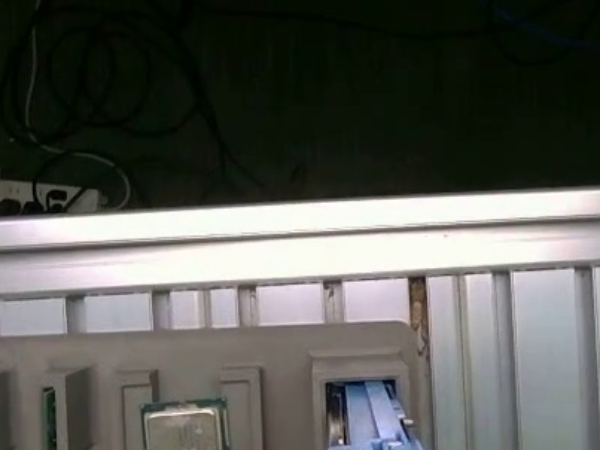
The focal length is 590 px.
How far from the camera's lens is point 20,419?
0.27 m

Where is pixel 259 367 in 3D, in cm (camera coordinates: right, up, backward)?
(-1.8, -6.3, -26.1)

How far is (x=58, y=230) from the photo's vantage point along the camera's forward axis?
28.3 centimetres

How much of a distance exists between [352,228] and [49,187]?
97.9 centimetres

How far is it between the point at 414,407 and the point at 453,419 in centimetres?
2.1

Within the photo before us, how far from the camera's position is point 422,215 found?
0.895 ft

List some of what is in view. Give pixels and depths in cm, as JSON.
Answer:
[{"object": "processor chip", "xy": [185, 443], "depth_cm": 25.2}, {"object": "grey holder plate", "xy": [182, 350], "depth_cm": 26.8}]

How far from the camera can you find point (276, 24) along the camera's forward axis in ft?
3.71

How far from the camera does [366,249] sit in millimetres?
275

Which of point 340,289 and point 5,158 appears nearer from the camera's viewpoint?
point 340,289

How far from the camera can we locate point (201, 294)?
277mm

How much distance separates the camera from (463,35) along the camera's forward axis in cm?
110.6

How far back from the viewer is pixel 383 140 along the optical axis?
3.614 feet

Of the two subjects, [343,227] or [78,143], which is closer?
[343,227]

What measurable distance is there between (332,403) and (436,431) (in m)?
0.07

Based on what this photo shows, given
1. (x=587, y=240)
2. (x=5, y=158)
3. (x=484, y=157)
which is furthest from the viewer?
(x=5, y=158)

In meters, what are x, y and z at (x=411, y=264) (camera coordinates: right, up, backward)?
(0.053, -0.019, -0.273)

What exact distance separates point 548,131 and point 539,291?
91.5 centimetres
